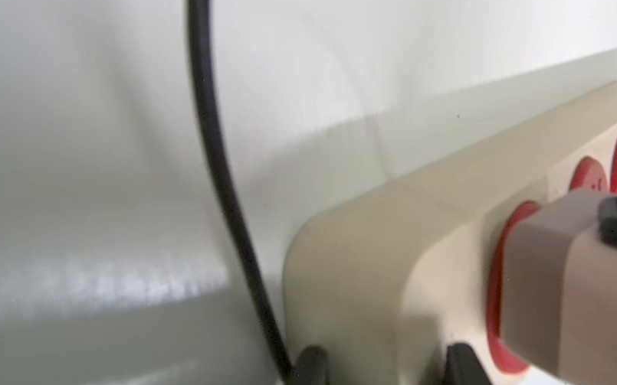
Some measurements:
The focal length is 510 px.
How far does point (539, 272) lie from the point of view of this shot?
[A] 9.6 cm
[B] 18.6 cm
A
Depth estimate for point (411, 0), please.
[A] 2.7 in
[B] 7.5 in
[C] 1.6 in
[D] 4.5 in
D
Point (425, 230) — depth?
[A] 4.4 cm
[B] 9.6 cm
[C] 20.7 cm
B
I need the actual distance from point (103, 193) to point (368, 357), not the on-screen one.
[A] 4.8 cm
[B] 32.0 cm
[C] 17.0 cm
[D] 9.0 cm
A
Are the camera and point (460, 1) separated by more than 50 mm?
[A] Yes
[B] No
A
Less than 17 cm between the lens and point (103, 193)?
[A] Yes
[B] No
A
